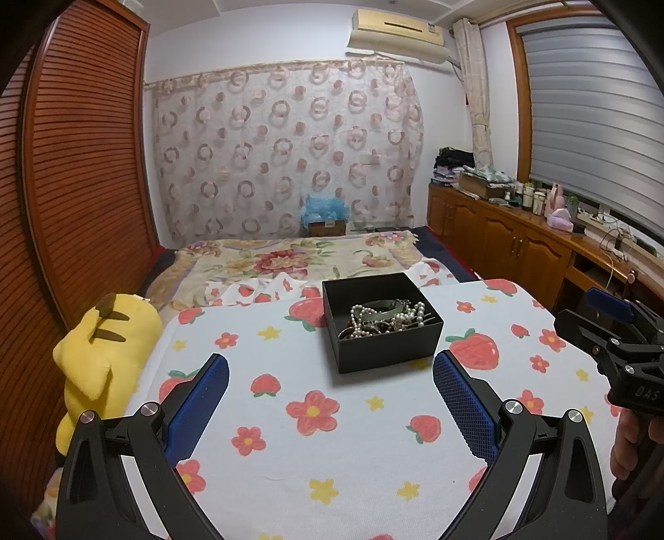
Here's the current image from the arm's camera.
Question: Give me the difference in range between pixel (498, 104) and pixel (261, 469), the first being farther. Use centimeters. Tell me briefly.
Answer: Roughly 121 cm.

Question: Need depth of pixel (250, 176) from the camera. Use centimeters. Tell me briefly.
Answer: 188 cm from the camera.

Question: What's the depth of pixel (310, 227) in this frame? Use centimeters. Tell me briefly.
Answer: About 195 cm from the camera.

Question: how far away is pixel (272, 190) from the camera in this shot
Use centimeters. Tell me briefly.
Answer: Approximately 197 cm.

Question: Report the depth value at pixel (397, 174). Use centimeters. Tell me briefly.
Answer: I'd say 203 cm.

